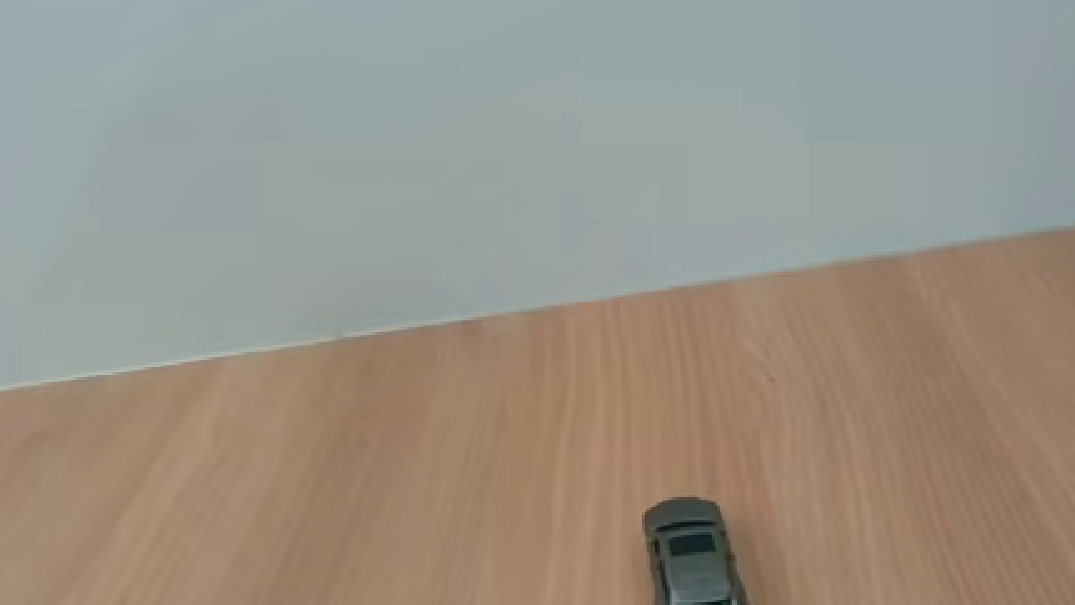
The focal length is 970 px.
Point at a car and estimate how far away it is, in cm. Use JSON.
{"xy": [701, 598], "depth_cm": 27.8}
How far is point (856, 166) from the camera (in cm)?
44.8
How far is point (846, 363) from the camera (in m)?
0.401
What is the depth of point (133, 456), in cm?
44.4
